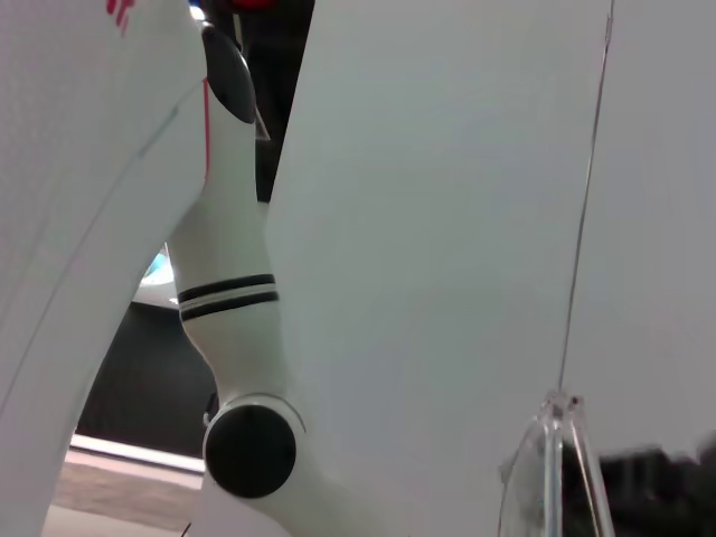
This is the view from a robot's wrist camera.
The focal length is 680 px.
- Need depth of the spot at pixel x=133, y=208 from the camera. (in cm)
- 28.1 centimeters
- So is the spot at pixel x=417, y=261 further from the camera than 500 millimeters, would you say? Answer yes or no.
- yes
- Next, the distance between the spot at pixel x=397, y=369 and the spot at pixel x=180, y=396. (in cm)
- 240.9 centimeters
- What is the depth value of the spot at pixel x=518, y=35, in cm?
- 73.2 centimeters
